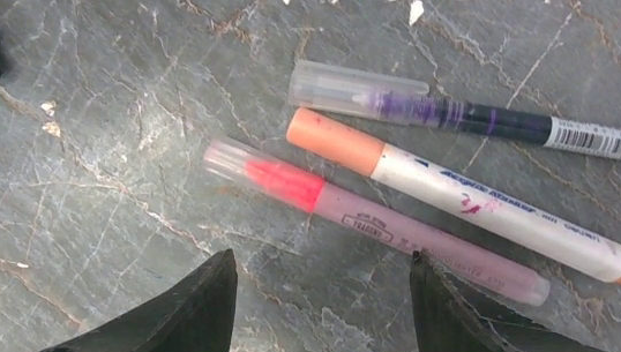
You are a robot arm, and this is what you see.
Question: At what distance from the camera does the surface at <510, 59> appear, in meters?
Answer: 0.163 meters

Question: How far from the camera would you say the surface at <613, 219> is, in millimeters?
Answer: 162 millimeters

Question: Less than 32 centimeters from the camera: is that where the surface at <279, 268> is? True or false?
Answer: true

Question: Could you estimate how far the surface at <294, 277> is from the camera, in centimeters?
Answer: 17.0 centimeters

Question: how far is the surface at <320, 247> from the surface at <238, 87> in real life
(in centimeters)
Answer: 6.1 centimeters

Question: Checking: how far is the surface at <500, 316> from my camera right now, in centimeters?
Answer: 9.1 centimeters

